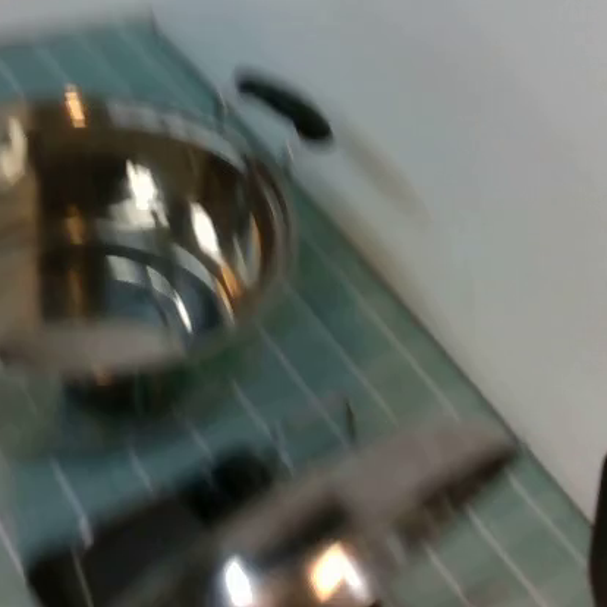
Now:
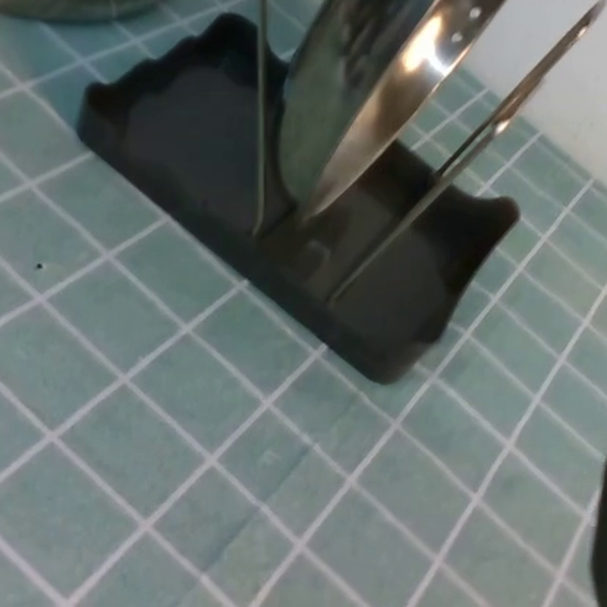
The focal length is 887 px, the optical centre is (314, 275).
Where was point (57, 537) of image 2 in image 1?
out of view
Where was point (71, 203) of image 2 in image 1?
out of view
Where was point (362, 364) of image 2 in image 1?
out of view
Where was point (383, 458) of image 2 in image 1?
out of view
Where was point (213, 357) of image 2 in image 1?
out of view
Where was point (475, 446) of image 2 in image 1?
out of view
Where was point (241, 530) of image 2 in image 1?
out of view
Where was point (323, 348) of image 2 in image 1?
out of view
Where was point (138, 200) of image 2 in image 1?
out of view
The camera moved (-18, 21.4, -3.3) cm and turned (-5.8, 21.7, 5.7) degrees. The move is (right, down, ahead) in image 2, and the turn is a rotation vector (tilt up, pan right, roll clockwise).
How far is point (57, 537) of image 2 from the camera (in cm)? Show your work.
In image 1: out of view, so can't triangulate
Estimated depth ≈ 31.2 cm
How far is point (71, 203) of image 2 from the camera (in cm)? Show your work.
In image 1: out of view, so can't triangulate
Estimated depth ≈ 40.2 cm
